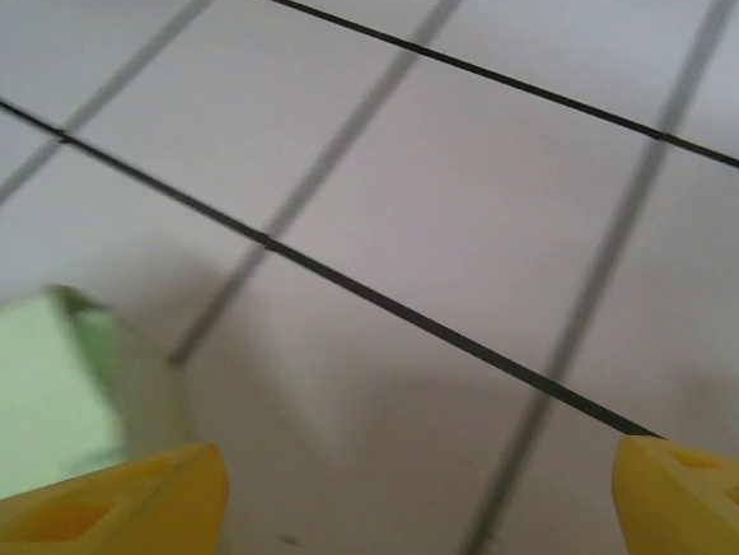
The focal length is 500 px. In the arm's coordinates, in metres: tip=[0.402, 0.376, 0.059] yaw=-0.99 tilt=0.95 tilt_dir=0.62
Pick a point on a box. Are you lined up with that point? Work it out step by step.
Box: at (57, 379)
Spot straight below the gripper: (426, 492)
Gap right in the image ≈ -0.081 m
Gap up in the image ≈ 0.021 m
Image right, in the arm's axes = (cos(yaw), sin(yaw)) = (cos(-0.99), sin(-0.99)) = (0.549, -0.836)
Image up, in the arm's axes = (-sin(yaw), cos(yaw)) = (0.836, 0.549)
Move = gap right · image right + gap up · image up = -0.081 · (0.549, -0.836) + 0.021 · (0.836, 0.549) = (-0.027, 0.079) m
Target = tip + move = (0.402, 0.376) + (-0.027, 0.079) = (0.375, 0.455) m
Length of the move = √((-0.027)² + 0.079²) = 0.083 m
Lined up (within 0.02 m)? 0.083 ≥ 0.02, so no
